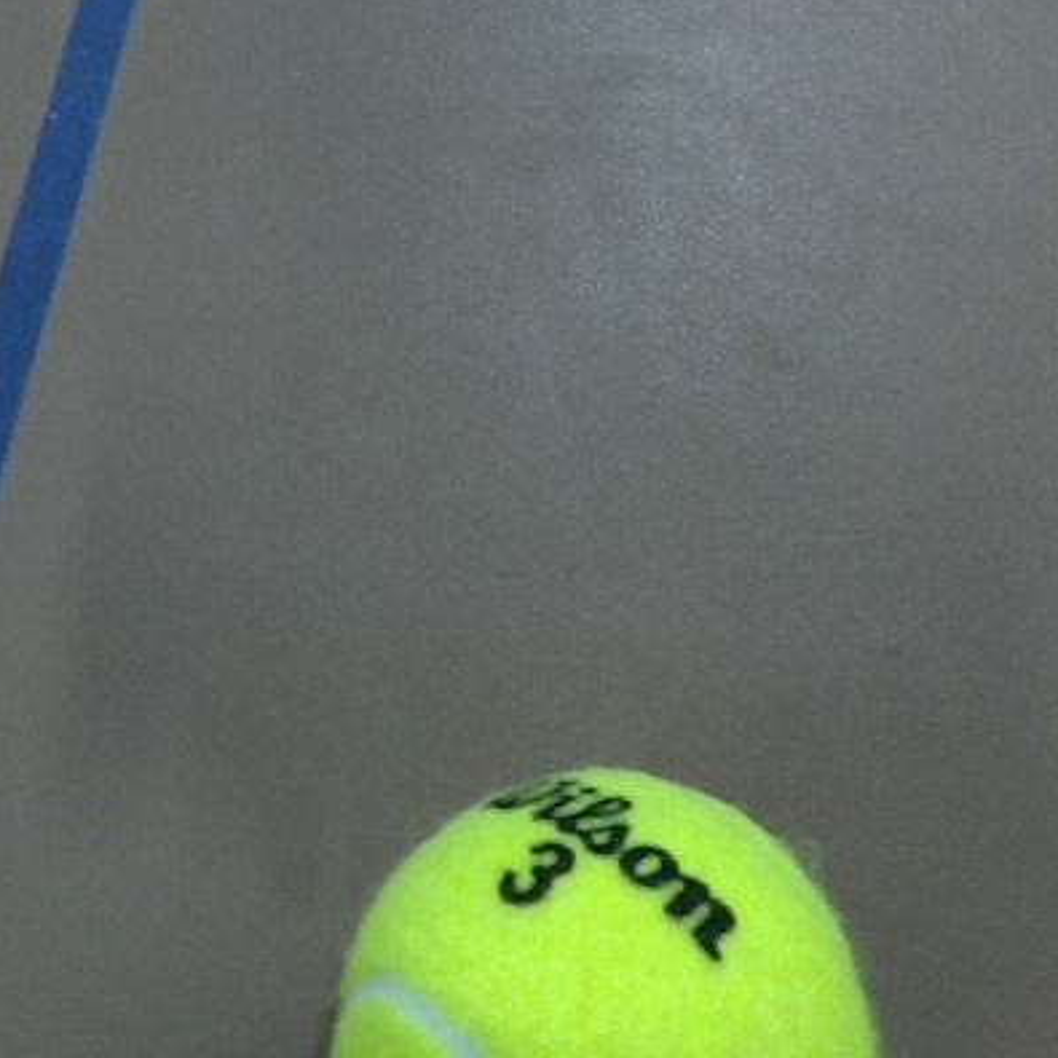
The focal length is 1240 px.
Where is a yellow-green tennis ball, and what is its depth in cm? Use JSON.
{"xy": [598, 912], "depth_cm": 14.0}
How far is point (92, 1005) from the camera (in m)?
0.19
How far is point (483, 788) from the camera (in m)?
0.20
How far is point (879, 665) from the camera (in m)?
0.21
